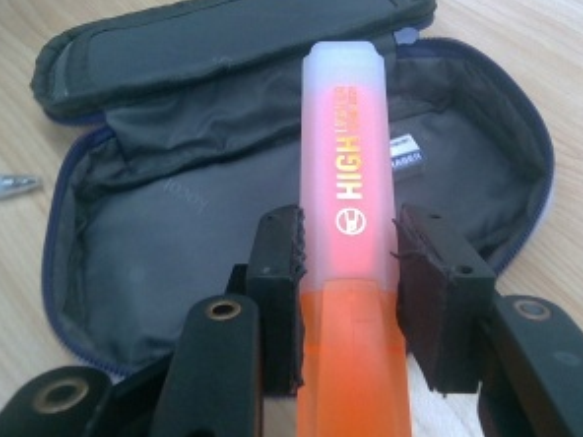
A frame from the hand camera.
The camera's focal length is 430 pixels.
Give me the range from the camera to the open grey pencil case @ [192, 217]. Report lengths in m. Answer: 0.201 m
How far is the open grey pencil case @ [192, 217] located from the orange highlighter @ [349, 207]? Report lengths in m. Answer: 0.123 m
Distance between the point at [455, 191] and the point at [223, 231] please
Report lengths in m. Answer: 0.109 m
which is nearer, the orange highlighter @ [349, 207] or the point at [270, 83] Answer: the orange highlighter @ [349, 207]
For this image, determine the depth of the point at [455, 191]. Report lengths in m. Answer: 0.196 m
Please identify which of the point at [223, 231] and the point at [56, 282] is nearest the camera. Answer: the point at [56, 282]
